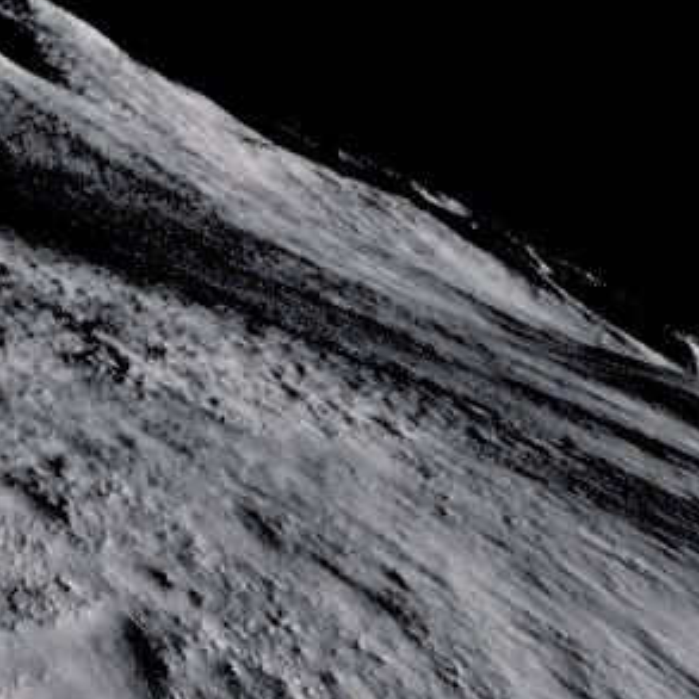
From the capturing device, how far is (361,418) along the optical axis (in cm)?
2243

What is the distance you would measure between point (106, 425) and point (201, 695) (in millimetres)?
6083

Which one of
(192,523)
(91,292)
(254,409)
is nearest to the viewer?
(192,523)

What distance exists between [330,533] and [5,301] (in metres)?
10.9

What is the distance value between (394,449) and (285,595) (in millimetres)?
11796

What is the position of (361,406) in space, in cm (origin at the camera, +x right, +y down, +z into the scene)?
(25, 171, 2449)

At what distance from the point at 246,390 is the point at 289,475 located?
6536mm

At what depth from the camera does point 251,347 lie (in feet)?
90.8

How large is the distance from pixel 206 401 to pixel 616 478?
62.2ft

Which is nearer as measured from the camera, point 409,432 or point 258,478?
point 258,478

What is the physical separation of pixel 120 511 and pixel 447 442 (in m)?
17.1

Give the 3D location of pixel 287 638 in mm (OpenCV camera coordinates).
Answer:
(-620, 2635, 7370)

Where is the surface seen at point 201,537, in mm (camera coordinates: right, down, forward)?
(-1699, 2081, 8688)

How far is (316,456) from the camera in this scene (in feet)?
50.3

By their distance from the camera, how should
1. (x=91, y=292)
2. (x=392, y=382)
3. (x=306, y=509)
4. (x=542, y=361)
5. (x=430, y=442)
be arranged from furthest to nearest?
(x=542, y=361), (x=392, y=382), (x=91, y=292), (x=430, y=442), (x=306, y=509)

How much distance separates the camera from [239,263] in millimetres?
60242

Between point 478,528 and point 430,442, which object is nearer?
point 478,528

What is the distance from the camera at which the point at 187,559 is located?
7960 millimetres

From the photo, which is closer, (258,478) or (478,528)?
(258,478)

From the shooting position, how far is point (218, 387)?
17987 mm

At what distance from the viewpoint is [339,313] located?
53.1 m

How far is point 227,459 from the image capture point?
12.3 metres

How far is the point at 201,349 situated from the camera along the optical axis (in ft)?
74.2
